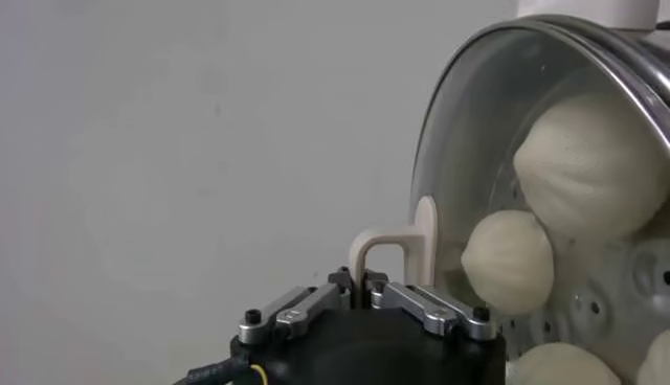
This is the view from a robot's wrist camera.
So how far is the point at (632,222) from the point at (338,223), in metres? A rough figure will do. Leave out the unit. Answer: 0.35
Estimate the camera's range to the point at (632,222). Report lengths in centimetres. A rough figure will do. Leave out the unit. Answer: 16
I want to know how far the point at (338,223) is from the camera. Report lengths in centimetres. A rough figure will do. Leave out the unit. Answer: 48
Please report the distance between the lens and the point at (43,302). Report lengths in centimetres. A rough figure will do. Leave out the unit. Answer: 49
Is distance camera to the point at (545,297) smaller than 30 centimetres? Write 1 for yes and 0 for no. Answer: 1
